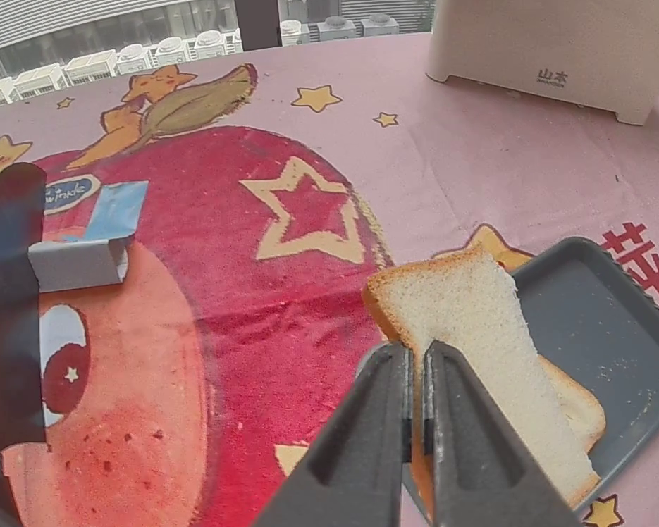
How far is the spot at pixel x=593, y=150 from the spot at pixel x=230, y=299? Use inches. Number only.
11.4
I'd like to know which is nearer the camera: the spot at pixel x=173, y=82 or the spot at pixel x=266, y=241.
spot at pixel x=266, y=241
In terms of depth, which comes first from the camera: the spot at pixel x=643, y=441 or the spot at pixel x=242, y=77?
spot at pixel x=643, y=441
How far does the spot at pixel x=338, y=326 lie from the point of view of this shot? Use inches. Number only.
7.5
Depth check: which is nearer the camera, the spot at pixel x=593, y=150 or the spot at pixel x=230, y=299?
spot at pixel x=230, y=299
How far is the spot at pixel x=242, y=77 located from the spot at pixel x=173, y=82? Use inches. Number only.
2.8
Quick check: how far is the spot at pixel x=643, y=441 from the spot at pixel x=338, y=326? Use inches. Number only.
6.2
